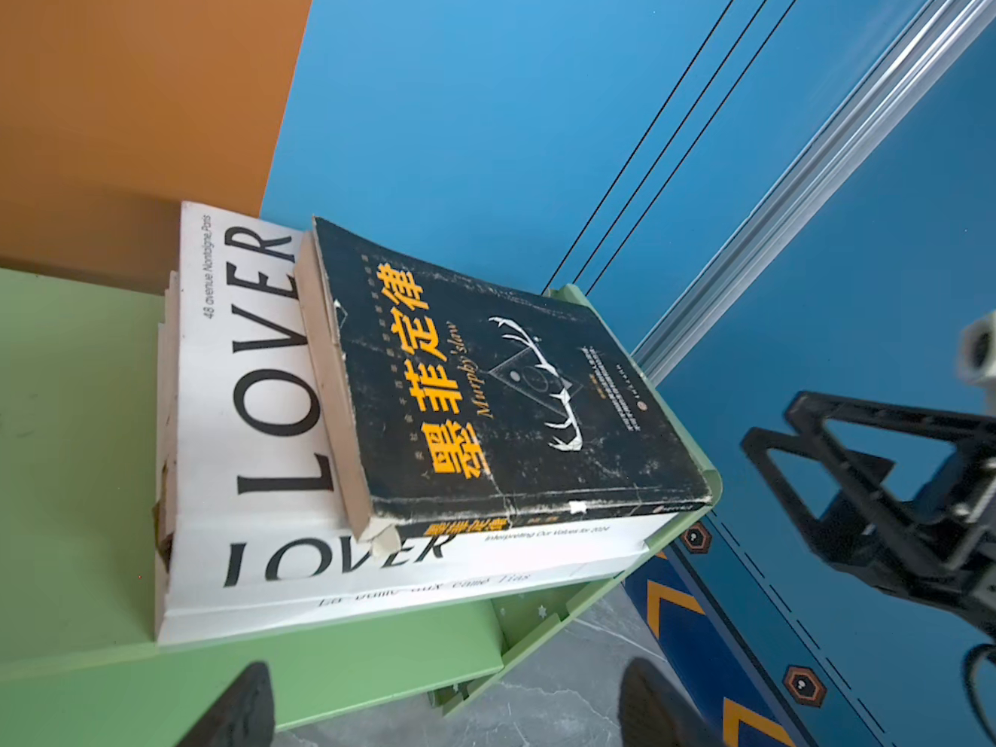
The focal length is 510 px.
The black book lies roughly 6 inches from the fingertips.
